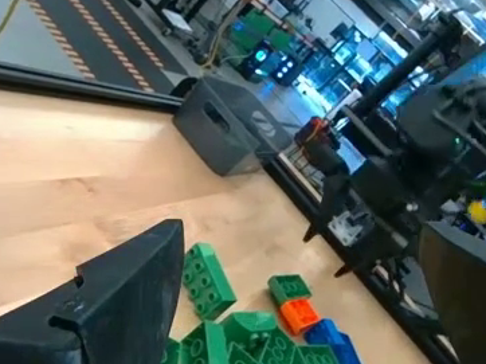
(1) Which lateral side of the small blue block located at (344, 348), as seen in the photo, are the fingertips on?
(a) right (b) left
Solution: (b) left
(2) Hey, is the orange block located at (300, 314) at most 100 cm away from the gripper's fingertips if you measure in a straight line?
(a) Yes (b) No
Solution: (a) Yes
